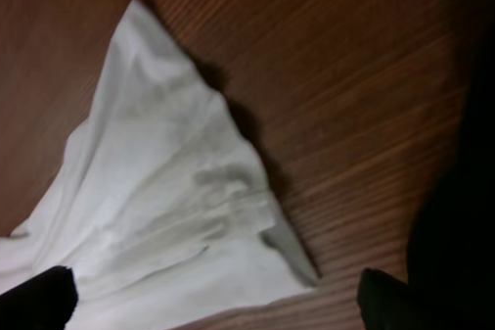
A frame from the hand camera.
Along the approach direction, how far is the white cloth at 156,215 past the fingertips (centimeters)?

~14.0 cm

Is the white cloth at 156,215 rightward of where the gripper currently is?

no

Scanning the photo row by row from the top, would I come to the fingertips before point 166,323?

yes

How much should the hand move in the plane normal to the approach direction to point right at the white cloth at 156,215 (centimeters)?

left: 4.9 cm, down: 6.9 cm

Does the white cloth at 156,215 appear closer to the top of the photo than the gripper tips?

yes

